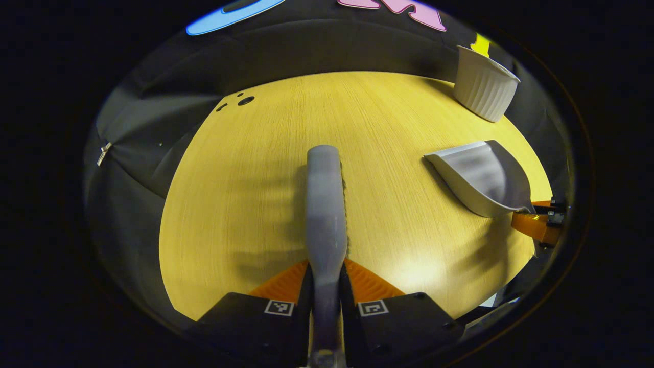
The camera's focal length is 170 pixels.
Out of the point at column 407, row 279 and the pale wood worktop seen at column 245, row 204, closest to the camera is the point at column 407, row 279.
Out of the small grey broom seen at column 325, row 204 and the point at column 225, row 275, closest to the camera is the small grey broom seen at column 325, row 204.
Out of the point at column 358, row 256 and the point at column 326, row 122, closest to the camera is the point at column 358, row 256.
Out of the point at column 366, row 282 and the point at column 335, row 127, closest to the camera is the point at column 366, row 282.
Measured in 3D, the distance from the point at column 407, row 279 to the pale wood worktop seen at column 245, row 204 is 219 mm.
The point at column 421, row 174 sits 192 mm from the camera.
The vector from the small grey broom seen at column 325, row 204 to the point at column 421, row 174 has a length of 148 mm.
